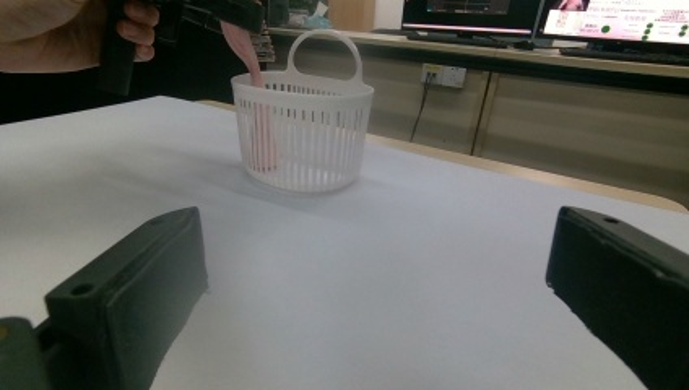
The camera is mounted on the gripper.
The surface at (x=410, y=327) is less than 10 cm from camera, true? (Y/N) N
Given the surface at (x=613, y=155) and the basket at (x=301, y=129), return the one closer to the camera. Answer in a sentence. The basket at (x=301, y=129) is closer.
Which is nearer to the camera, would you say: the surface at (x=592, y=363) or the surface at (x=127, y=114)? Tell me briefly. Should be the surface at (x=592, y=363).
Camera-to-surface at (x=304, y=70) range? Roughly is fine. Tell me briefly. Estimated at 168 cm.
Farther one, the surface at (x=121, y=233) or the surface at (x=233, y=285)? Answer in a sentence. It would be the surface at (x=121, y=233).
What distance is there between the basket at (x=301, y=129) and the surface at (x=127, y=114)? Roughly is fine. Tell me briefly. About 38 cm apart.
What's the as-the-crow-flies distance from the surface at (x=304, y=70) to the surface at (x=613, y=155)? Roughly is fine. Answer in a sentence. The distance is about 130 cm.
